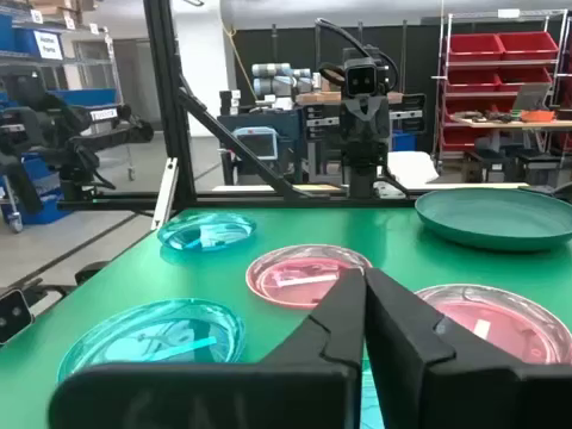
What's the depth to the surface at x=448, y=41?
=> 3.73 m
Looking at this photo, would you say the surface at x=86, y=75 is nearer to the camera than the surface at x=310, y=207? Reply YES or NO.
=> NO
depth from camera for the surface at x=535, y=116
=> 2.58 m
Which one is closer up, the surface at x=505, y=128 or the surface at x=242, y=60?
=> The surface at x=505, y=128
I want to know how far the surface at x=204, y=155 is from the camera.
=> 5.22 m
